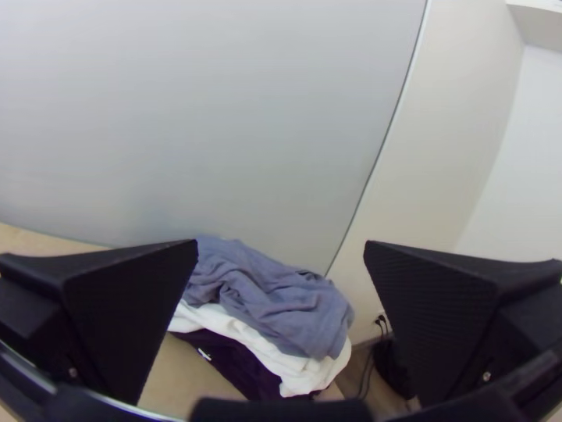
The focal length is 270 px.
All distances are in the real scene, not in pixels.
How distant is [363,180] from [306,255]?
0.28m

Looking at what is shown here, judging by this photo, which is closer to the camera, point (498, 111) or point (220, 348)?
point (220, 348)

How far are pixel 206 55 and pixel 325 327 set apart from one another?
48.6 cm

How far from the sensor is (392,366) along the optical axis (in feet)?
4.37

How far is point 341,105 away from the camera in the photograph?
60.0 centimetres

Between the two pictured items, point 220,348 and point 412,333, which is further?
point 220,348

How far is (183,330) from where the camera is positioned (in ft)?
1.09

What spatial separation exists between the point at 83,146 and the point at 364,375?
5.750 feet

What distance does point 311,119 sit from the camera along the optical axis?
587mm

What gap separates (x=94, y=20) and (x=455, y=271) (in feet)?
1.88

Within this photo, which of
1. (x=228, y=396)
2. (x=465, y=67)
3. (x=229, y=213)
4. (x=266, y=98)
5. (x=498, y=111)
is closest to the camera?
(x=228, y=396)

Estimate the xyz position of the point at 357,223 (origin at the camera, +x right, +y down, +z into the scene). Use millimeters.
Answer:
(244, 44, 831)

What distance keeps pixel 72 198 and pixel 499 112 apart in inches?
65.30

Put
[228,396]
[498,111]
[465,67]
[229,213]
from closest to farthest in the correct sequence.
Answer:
[228,396] → [229,213] → [465,67] → [498,111]

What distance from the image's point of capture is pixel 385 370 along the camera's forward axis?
53.63 inches

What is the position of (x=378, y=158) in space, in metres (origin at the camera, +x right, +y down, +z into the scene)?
(0.284, -0.148, 0.729)

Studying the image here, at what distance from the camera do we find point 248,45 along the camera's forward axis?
449 millimetres

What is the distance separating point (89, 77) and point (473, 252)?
5.832ft

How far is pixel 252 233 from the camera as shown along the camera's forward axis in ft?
2.24

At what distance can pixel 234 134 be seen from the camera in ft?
1.76

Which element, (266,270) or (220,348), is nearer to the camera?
(220,348)

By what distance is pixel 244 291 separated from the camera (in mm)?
308

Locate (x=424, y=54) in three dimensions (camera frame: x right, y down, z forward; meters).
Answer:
(0.427, -0.449, 0.608)
